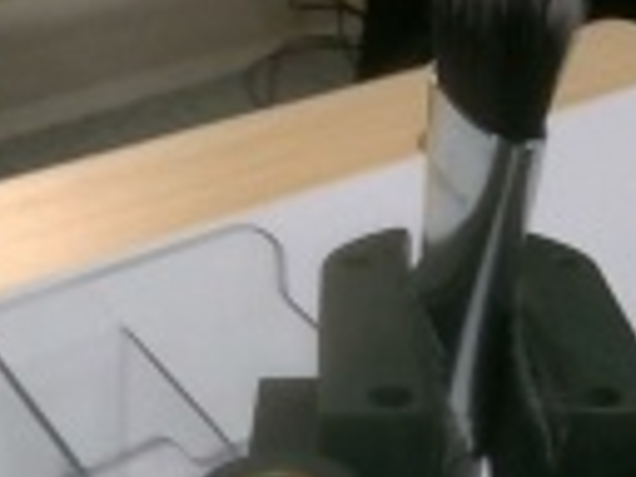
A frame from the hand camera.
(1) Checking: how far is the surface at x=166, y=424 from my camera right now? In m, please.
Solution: 0.29 meters
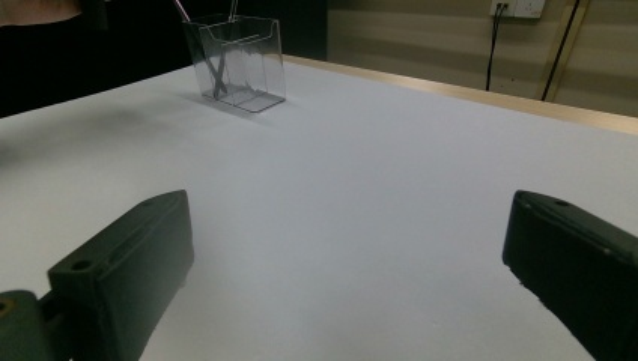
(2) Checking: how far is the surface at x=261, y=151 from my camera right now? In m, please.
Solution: 0.34 meters
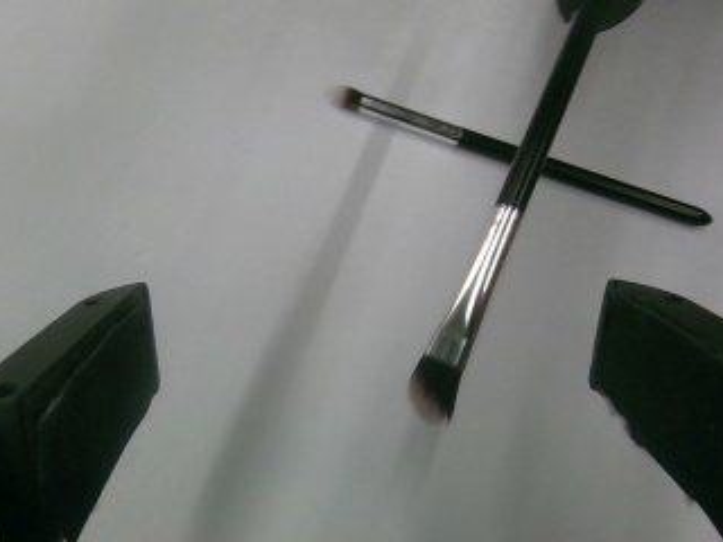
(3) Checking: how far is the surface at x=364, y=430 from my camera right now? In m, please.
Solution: 0.17 meters
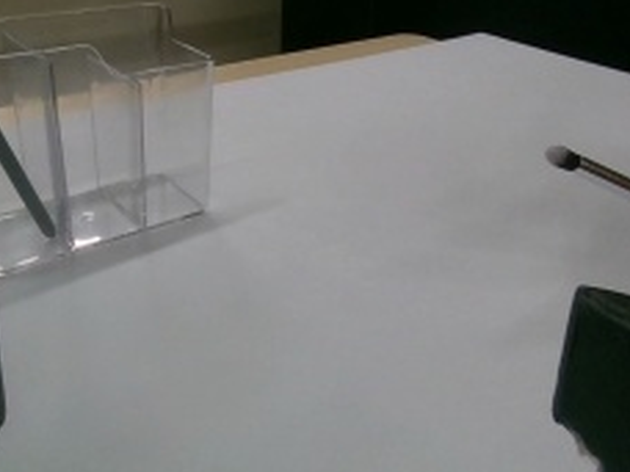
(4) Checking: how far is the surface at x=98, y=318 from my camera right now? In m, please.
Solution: 0.25 meters
